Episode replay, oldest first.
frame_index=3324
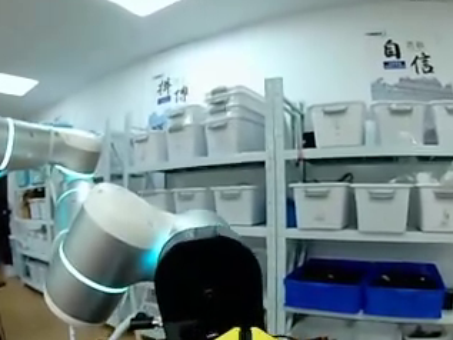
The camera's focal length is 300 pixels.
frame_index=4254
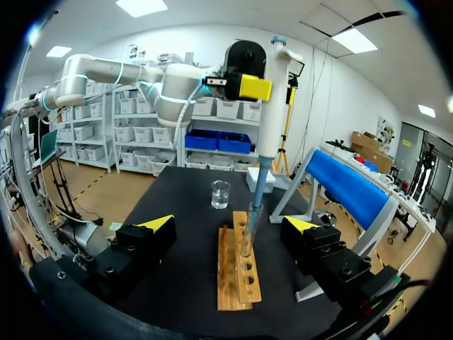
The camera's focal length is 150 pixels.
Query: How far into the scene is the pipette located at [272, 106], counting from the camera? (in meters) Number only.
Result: 0.14
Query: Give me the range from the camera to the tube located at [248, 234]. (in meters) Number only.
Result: 0.23
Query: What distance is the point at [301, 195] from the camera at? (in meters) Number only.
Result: 0.64
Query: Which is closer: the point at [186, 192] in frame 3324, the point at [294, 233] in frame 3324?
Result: point at [294, 233] in frame 3324
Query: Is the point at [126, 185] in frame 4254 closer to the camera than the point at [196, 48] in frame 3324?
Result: Yes.
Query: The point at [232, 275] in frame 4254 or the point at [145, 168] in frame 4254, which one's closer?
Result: point at [232, 275] in frame 4254
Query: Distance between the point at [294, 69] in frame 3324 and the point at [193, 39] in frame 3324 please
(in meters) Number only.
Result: 1.10
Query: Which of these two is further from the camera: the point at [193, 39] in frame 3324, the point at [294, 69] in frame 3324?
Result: point at [193, 39] in frame 3324
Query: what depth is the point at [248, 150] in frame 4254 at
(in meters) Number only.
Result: 1.89
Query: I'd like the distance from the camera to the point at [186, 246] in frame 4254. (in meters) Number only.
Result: 0.34
